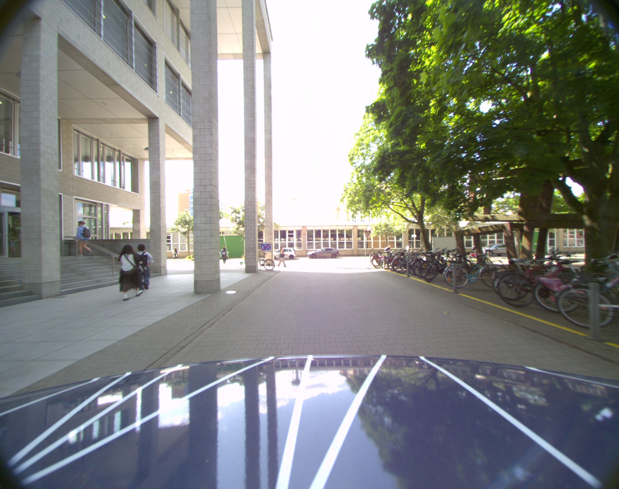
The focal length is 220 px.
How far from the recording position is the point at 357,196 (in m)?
17.8

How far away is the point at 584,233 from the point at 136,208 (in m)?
24.3

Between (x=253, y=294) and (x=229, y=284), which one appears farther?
(x=229, y=284)

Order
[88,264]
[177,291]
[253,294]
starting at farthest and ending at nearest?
[88,264] > [177,291] > [253,294]

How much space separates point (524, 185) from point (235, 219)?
2821cm

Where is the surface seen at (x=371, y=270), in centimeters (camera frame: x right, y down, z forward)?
(361, 142, 1291)

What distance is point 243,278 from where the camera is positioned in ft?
36.5

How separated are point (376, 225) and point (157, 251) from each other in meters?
24.0

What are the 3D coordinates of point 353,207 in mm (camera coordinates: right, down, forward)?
(3535, -3236, 17788)

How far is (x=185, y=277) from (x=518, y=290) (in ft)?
45.8

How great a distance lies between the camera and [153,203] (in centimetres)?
1216

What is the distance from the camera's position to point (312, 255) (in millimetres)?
28665

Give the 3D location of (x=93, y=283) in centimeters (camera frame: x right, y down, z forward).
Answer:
(-887, 150, 887)

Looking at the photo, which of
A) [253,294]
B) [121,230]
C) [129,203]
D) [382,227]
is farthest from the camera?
[121,230]

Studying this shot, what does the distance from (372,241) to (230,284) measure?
89.0ft

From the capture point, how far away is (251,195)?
12.1m

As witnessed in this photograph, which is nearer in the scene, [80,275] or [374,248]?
[80,275]

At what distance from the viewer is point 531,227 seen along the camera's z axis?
8.84m

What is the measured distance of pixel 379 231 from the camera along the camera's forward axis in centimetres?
2816

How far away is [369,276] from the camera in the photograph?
35.5 feet

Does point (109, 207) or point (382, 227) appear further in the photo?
point (382, 227)

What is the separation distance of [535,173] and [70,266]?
52.3ft

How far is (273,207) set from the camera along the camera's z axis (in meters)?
17.7
